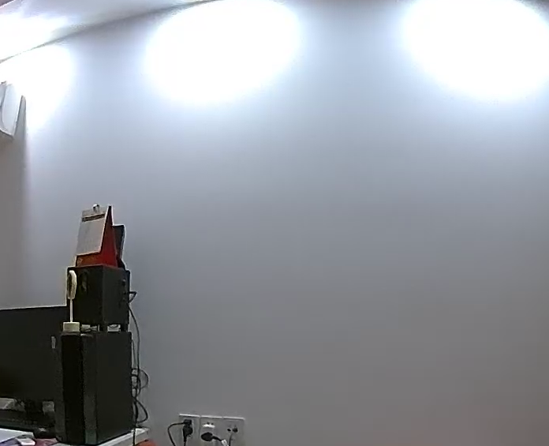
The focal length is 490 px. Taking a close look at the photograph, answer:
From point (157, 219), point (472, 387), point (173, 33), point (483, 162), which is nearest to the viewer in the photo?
point (472, 387)

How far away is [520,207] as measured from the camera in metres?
1.596

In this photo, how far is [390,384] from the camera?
1526 mm

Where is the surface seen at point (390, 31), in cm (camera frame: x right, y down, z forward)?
(45.0, -81.0, 186.3)

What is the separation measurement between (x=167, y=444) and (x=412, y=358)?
93.1 cm

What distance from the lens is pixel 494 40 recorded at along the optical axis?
178.0 centimetres

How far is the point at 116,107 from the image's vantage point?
201.8 centimetres

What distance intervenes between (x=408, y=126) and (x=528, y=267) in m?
0.659

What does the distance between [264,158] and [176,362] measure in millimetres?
814

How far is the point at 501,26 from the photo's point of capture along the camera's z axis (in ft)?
5.886

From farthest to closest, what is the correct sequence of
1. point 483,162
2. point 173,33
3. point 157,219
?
point 173,33 > point 157,219 > point 483,162

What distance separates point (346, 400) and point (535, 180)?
1062 millimetres

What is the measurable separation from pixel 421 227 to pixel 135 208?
107.0 cm

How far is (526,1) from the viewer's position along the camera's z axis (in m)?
1.812

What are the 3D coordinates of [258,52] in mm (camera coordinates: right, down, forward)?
(-68, -718, 1944)

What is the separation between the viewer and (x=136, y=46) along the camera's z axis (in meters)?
2.092

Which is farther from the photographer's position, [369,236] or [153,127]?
[153,127]

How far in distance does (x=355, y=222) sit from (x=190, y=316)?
67.3 centimetres

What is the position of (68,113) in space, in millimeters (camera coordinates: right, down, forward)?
(-928, -555, 2081)

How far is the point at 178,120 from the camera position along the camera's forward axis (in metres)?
1.927

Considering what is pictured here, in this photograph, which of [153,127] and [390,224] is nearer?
[390,224]

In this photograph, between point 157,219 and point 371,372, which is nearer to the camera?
point 371,372

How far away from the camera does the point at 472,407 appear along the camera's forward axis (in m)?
1.457
